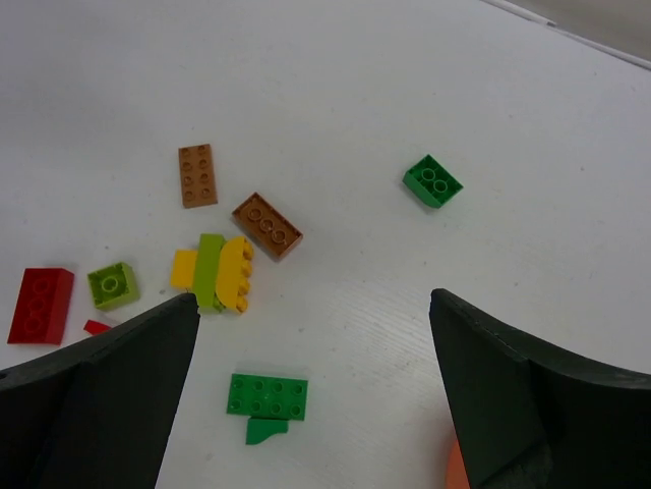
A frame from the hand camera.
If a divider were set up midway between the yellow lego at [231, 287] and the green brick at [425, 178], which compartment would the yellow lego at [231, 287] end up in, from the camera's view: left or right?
left
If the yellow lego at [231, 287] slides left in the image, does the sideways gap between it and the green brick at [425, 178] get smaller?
no
